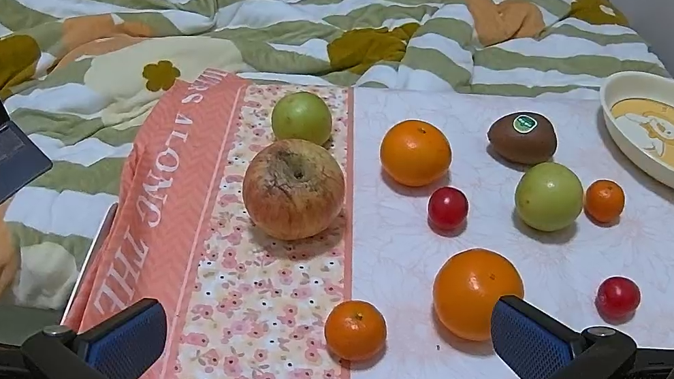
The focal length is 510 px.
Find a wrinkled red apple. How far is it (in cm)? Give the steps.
Pixel: (293, 187)
Edge pixels: (242, 190), (344, 190)
Apparent span = 344 − 242 = 102 px
Actual span ≈ 6.9 cm
Depth = focal length × actual span / apparent span = 510 × 6.9 / 102 = 34.5 cm
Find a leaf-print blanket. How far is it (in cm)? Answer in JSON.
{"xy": [81, 30], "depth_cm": 90.7}
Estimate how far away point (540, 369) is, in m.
0.11
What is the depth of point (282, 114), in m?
0.42
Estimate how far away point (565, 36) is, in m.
1.02
